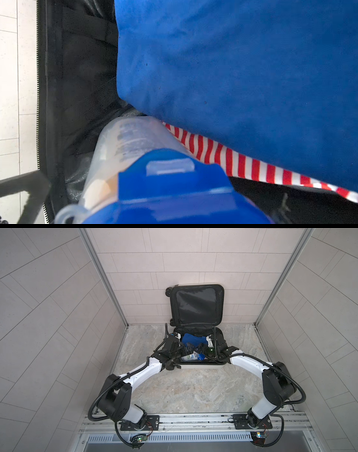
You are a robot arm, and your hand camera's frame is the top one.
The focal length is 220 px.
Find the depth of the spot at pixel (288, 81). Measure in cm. 11.2 cm
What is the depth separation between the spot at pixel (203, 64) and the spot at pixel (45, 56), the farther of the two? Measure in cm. 5.3 cm
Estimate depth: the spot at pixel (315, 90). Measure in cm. 10.4 cm
